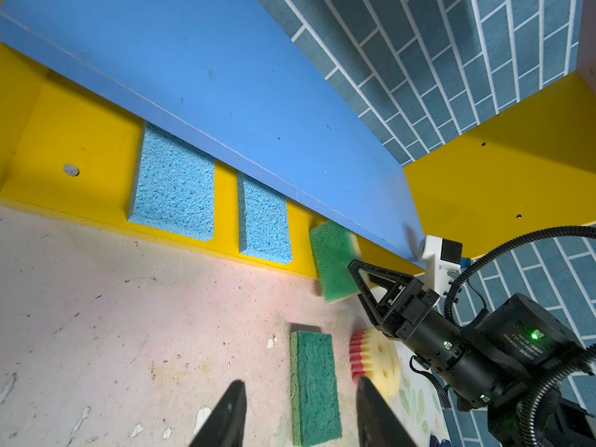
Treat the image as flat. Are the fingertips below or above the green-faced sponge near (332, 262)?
Below
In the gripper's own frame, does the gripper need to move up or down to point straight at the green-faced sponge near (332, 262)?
down
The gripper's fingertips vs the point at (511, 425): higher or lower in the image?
Higher
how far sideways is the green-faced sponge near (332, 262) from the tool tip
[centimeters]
right by 5.4
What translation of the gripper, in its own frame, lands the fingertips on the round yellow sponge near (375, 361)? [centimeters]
right by 12.3, then down by 24.2, then forward by 21.2
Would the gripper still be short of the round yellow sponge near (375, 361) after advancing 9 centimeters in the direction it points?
Yes
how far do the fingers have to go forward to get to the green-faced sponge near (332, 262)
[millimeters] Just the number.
262
